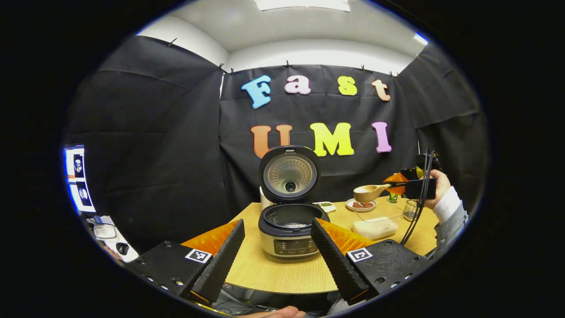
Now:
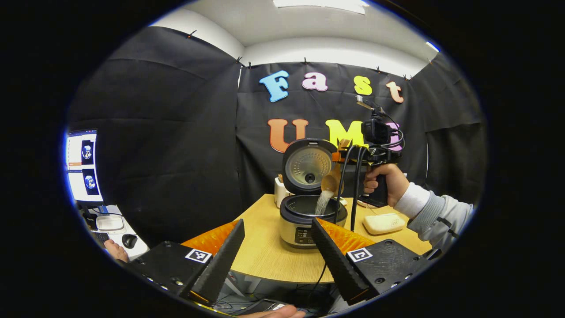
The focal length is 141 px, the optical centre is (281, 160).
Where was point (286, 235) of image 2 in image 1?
[266, 246]
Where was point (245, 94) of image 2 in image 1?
[228, 102]
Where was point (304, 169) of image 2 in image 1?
[284, 177]
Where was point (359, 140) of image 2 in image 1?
[346, 142]
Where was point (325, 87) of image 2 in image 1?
[308, 90]
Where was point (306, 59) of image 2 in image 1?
[288, 62]
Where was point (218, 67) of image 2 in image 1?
[200, 75]
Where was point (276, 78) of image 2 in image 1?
[258, 84]
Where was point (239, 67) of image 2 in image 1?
[221, 74]
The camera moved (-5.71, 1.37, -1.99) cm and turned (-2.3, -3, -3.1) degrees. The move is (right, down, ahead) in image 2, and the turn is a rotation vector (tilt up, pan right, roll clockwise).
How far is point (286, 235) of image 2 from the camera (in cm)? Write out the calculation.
Same point in image 1: (266, 246)
Lens distortion: too large to triangulate
Depth ≈ 37.9 cm
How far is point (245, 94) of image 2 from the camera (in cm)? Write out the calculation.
Same point in image 1: (228, 102)
Lens distortion: too large to triangulate
Depth ≈ 106.5 cm
